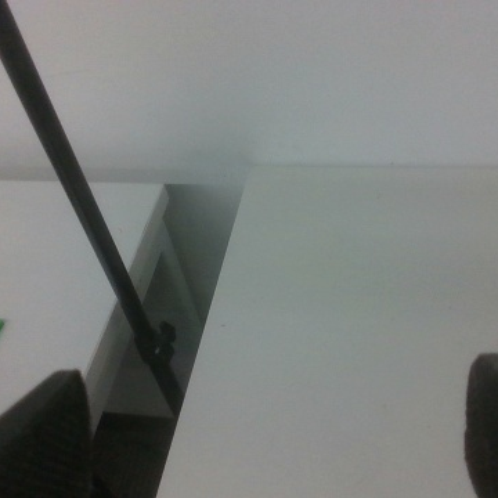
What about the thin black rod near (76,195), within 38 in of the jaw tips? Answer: Yes
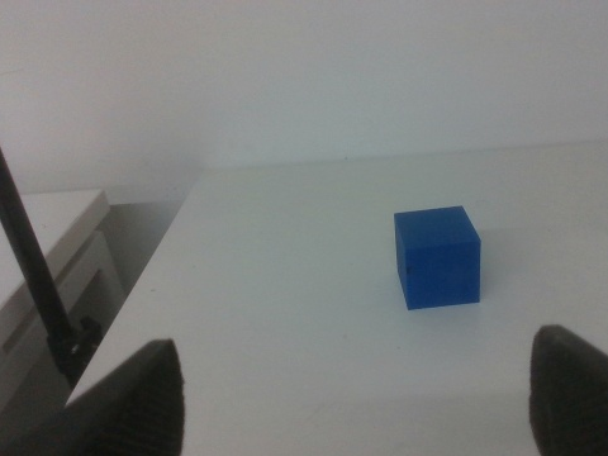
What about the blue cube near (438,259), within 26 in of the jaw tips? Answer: Yes
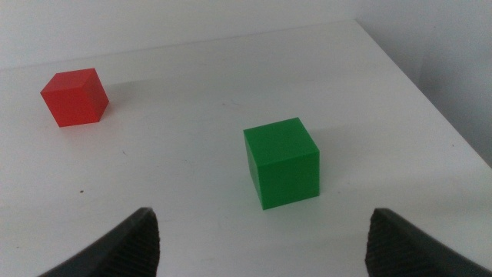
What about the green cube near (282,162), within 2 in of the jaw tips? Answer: No
